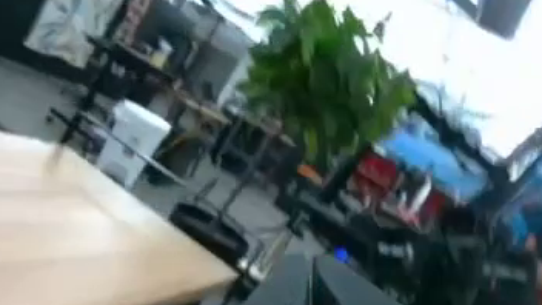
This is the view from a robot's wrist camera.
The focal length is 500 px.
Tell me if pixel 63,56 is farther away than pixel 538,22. yes
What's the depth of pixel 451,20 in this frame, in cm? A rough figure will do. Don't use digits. four hundred twenty-two centimetres
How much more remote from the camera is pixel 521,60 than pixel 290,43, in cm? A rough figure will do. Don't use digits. three hundred sixty-one centimetres
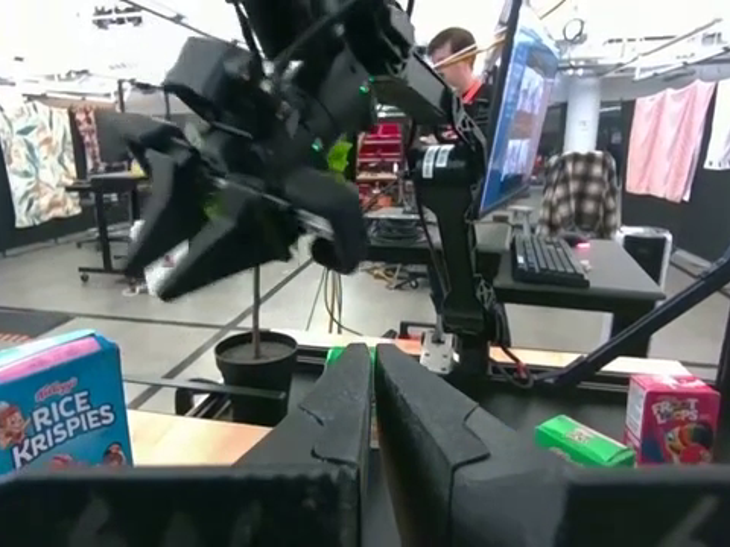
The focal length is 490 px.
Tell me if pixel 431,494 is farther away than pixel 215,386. no
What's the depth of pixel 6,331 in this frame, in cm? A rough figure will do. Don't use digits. three hundred four centimetres
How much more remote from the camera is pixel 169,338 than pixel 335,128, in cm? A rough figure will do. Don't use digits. two hundred seventy-three centimetres
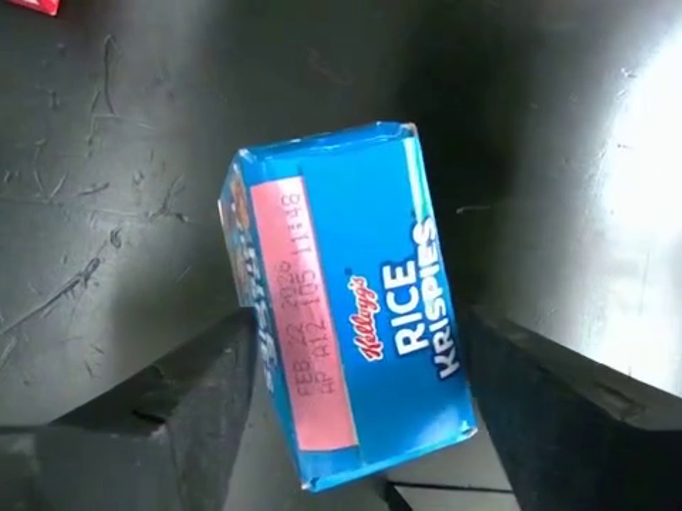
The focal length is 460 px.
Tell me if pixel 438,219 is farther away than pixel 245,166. yes
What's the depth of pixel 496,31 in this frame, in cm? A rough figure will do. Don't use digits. twenty-four centimetres
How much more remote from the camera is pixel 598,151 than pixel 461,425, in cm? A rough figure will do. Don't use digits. sixteen centimetres
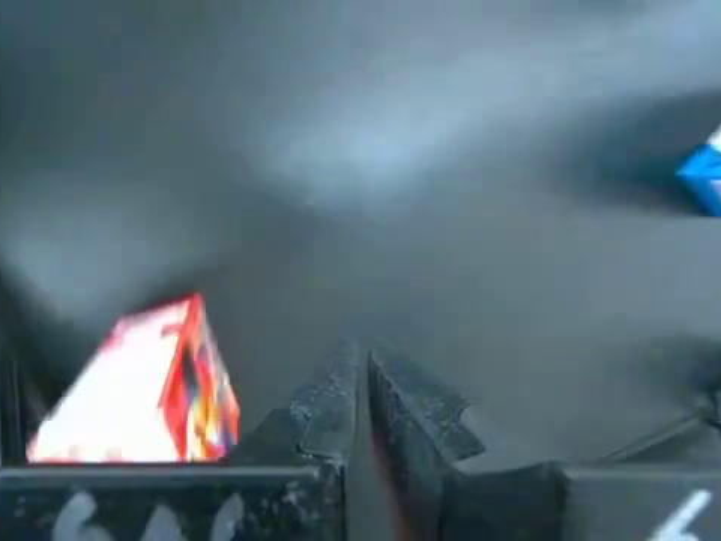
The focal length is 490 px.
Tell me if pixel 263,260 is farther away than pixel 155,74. yes
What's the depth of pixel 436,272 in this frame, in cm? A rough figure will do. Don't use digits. thirty centimetres
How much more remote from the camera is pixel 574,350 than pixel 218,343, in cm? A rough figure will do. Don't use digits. eight centimetres
